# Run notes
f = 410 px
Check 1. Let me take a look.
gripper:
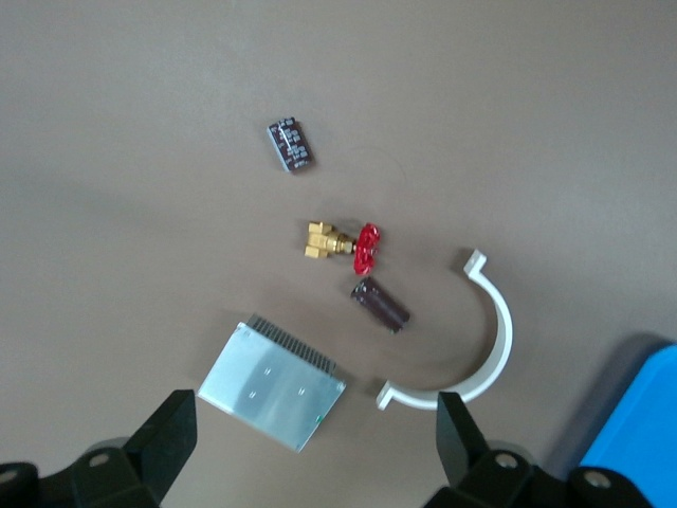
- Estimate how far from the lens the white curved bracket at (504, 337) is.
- 43.0 centimetres
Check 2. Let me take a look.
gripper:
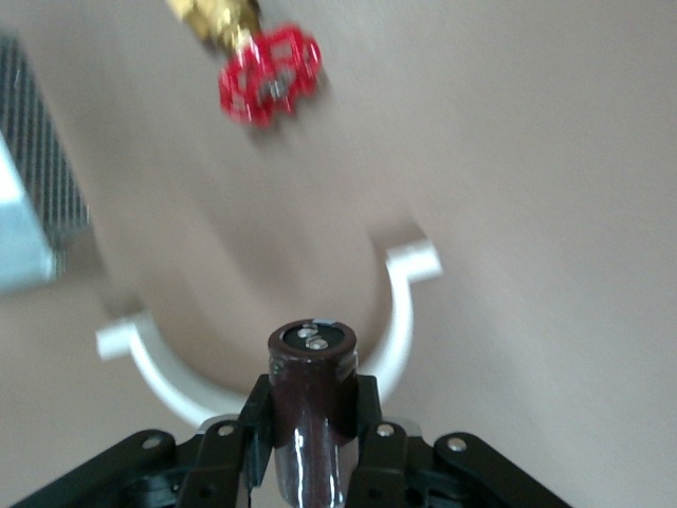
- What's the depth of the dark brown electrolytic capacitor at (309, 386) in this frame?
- 12.7 centimetres
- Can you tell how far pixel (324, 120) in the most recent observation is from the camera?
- 21.7 centimetres
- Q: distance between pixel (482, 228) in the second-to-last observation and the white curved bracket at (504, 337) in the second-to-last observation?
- 11.6 centimetres
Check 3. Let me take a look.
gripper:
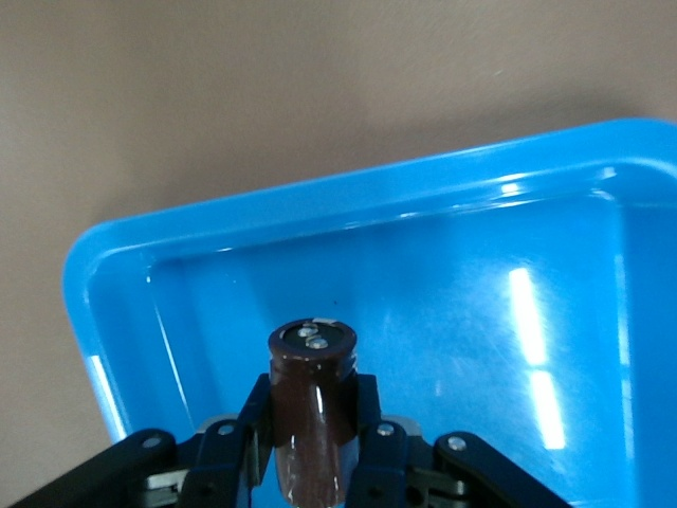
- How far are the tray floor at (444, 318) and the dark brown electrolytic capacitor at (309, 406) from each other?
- 8.1 centimetres
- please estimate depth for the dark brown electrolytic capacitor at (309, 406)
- 12.7 centimetres
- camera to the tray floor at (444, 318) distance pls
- 18.2 centimetres
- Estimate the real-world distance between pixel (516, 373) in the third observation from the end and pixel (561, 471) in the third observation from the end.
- 14.0 centimetres
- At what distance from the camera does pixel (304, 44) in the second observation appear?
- 17.6 centimetres
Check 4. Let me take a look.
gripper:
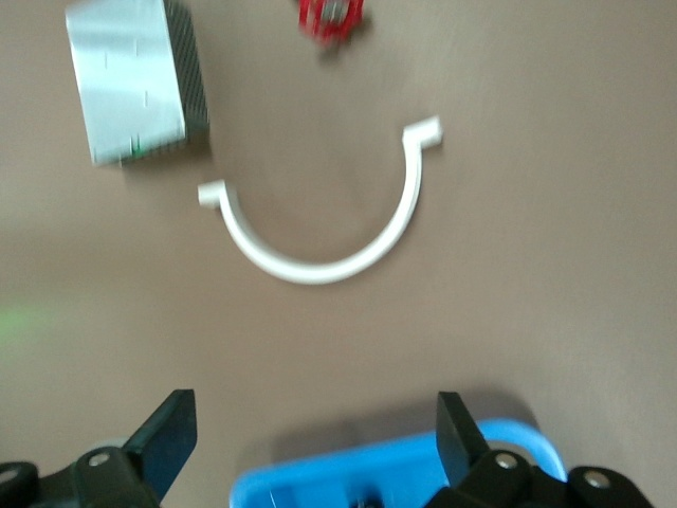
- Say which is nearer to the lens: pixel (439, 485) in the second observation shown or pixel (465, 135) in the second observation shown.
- Pixel (439, 485) in the second observation shown
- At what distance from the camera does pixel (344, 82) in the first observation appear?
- 40.4 centimetres
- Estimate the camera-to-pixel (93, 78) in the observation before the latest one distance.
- 19.0 centimetres
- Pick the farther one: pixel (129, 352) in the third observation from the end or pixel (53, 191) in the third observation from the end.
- Pixel (129, 352) in the third observation from the end
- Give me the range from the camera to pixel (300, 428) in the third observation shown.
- 12.9 centimetres
